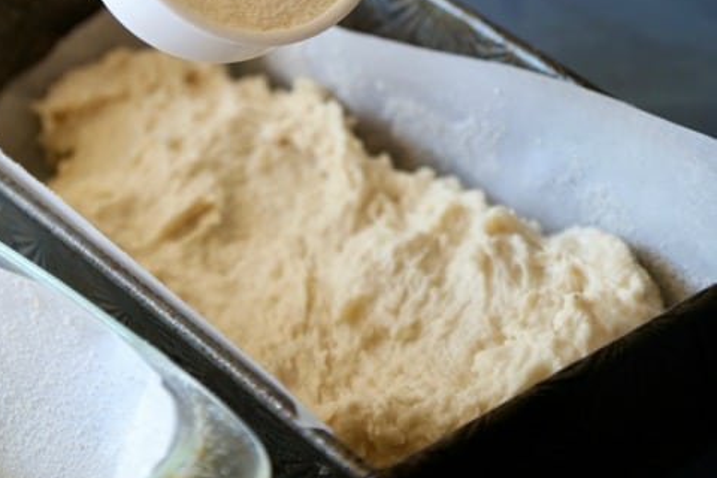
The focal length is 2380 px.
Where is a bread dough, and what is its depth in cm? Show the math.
Pixel: (329, 247)
Endpoints: (38, 108), (575, 359)
Size in the image = √((575 - 38)² + (359 - 108)²) = 593 px
Actual size ≈ 14.5 cm
Distance from the camera = focal length × actual size / size in the image = 2380 × 14.5 / 593 = 58.2 cm
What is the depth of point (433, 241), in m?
0.580
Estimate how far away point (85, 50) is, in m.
0.660
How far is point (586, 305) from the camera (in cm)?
54.6
